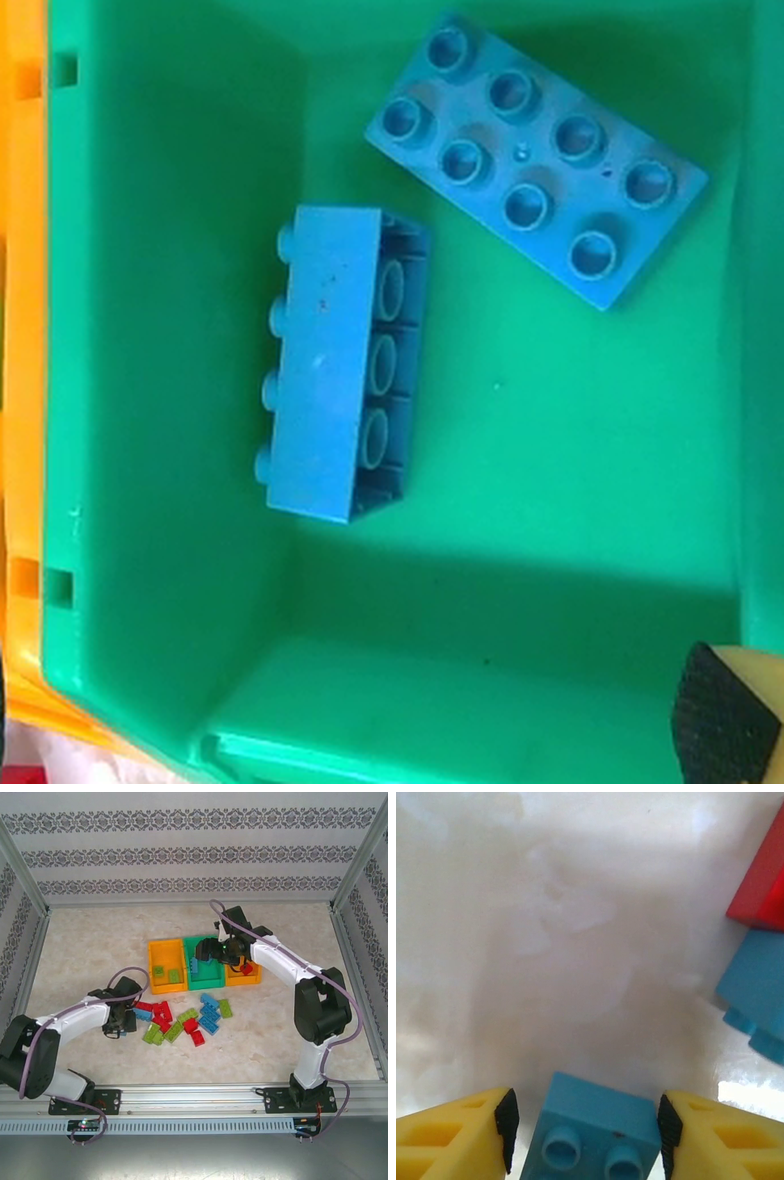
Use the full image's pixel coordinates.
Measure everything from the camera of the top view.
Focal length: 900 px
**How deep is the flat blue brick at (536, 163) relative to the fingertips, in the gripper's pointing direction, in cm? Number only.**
10.5

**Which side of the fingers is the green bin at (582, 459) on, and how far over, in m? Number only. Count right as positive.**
0.053

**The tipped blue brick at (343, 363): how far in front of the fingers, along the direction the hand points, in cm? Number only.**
9.2

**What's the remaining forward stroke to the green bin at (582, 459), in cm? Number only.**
9.3

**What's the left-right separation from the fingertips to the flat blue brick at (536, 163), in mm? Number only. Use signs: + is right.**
40

